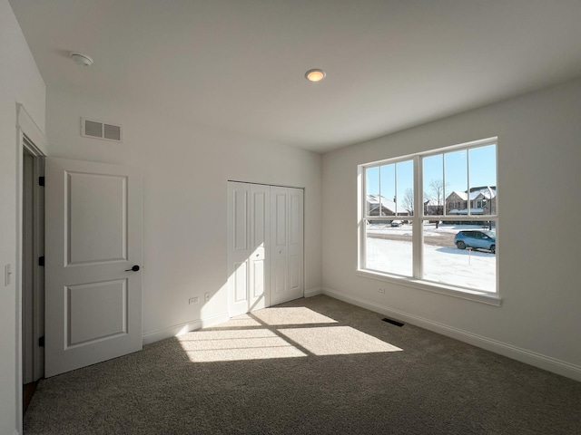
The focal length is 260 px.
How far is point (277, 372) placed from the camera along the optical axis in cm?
252

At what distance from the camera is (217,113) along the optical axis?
3.17 m

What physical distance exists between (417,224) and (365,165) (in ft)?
4.25

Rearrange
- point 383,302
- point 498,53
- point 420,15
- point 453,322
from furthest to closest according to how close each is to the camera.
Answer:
1. point 383,302
2. point 453,322
3. point 498,53
4. point 420,15

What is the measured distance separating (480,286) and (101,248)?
427 cm

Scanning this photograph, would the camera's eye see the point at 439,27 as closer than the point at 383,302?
Yes

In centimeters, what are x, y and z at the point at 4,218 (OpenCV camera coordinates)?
(-166, 1, 153)

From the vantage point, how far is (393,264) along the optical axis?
4.07 meters

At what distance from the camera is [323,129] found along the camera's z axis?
3.70 metres

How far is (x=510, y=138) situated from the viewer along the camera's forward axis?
2795mm

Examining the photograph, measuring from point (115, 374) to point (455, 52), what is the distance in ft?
13.2

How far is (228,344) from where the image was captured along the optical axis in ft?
10.0

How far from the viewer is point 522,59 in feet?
6.87

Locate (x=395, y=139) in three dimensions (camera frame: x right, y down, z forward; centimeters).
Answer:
(154, -116, 387)

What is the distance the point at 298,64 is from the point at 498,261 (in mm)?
2936

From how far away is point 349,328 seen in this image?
3479mm

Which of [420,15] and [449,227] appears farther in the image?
[449,227]

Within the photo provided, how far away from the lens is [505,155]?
283 centimetres

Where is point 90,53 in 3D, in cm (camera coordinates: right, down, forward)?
(-155, -128, 204)

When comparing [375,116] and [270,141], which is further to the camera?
[270,141]

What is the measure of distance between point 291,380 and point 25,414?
6.70ft

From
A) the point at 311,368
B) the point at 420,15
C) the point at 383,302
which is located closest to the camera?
the point at 420,15

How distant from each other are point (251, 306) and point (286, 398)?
6.71 ft
